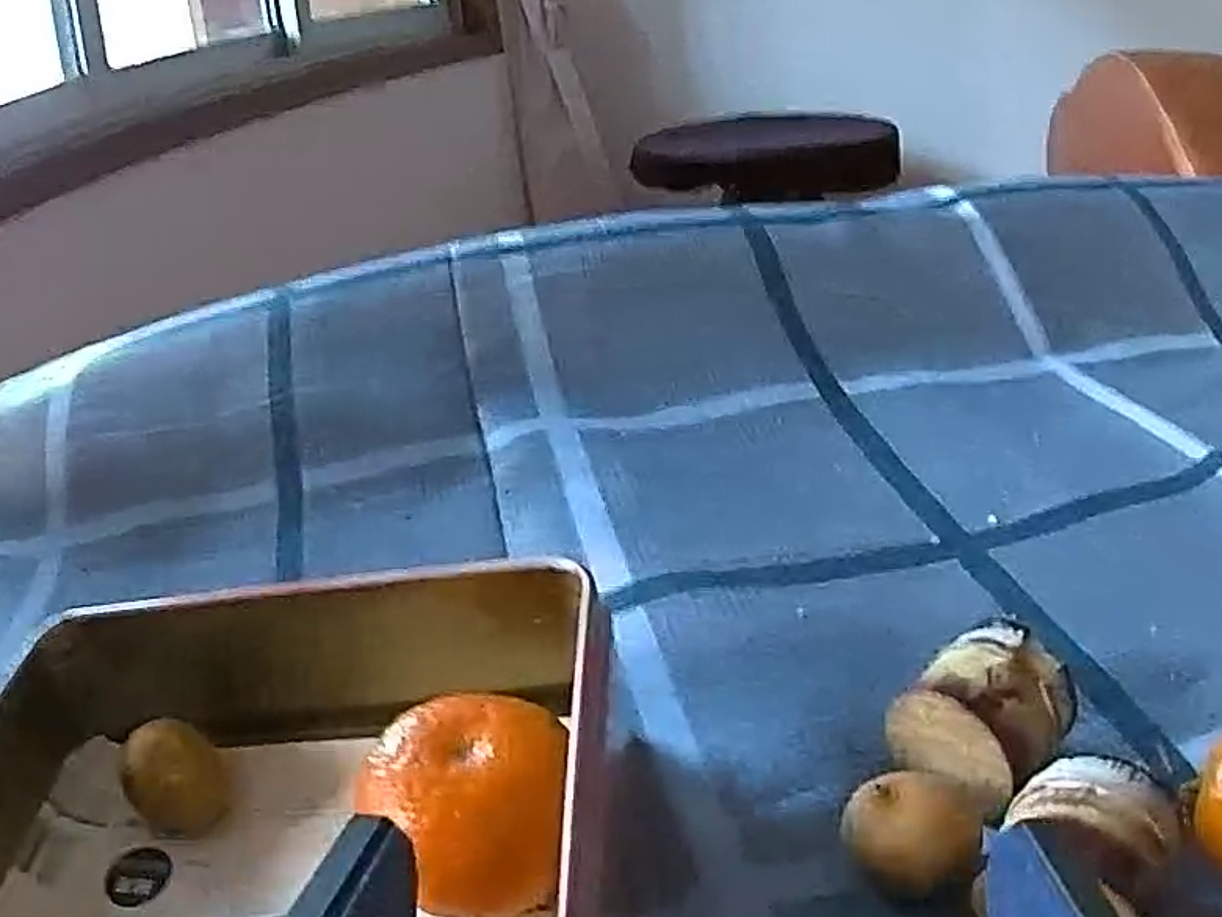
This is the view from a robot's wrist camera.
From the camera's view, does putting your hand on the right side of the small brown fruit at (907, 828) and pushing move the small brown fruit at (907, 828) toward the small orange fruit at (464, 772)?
Yes.
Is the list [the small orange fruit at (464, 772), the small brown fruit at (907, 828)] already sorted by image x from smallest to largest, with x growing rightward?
Yes.
